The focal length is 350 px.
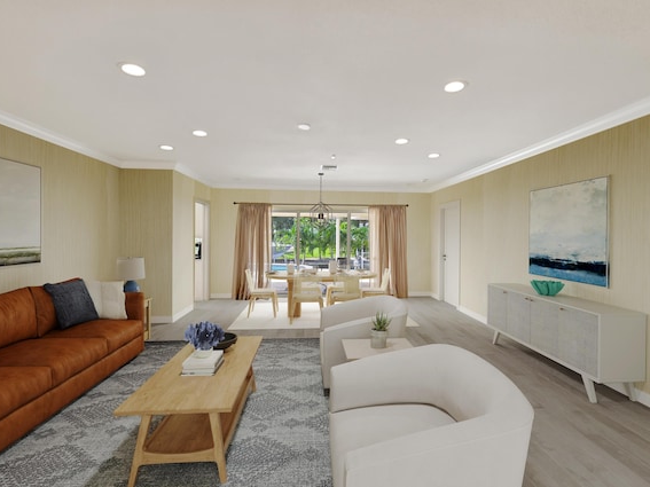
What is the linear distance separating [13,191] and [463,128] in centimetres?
453

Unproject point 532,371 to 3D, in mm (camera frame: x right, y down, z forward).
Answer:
(2122, 1311, 3542)

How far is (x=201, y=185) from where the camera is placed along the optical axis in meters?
7.00

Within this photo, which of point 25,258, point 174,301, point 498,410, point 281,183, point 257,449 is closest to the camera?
point 498,410

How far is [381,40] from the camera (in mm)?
2038

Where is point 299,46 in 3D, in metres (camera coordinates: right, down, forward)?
(-0.15, -1.18, 2.13)

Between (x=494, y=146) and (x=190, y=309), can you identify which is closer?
(x=494, y=146)

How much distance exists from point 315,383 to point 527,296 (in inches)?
94.7

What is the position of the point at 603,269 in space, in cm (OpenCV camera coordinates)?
(263, 25, 325)

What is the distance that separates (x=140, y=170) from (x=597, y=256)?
6000 millimetres

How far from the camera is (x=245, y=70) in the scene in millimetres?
2462

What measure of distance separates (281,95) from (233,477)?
8.71 ft

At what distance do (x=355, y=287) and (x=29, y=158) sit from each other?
4388 millimetres

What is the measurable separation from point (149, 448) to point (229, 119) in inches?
109

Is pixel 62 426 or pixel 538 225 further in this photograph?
pixel 538 225

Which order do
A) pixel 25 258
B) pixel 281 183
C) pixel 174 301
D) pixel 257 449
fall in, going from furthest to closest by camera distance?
pixel 281 183 → pixel 174 301 → pixel 25 258 → pixel 257 449

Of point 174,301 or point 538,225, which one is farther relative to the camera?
point 174,301

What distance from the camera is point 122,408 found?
6.36ft

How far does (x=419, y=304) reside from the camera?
7.04 m

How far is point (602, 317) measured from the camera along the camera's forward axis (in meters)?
2.77

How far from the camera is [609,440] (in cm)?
234

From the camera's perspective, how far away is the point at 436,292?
7.66m

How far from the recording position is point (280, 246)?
26.1 feet
